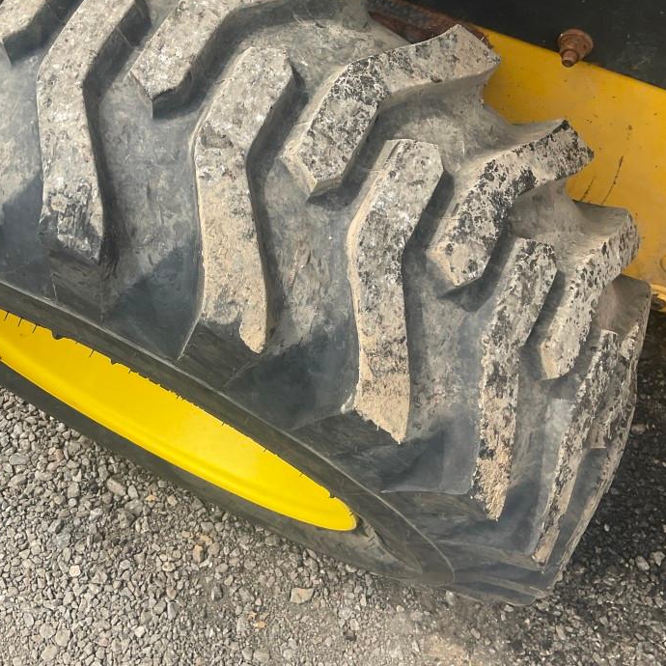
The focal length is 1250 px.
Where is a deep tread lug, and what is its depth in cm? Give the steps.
Location: (235, 197)
Edge pixels: (226, 339), (249, 48)
Apparent size = √((249 - 226)² + (339 - 48)²) = 292 px
Actual size ≈ 22.0 cm
Depth = focal length · actual size / apparent size = 1250 · 22.0 / 292 = 94.2 cm
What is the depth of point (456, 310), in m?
0.977
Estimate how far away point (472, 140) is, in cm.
102.1
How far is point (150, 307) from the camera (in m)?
0.993
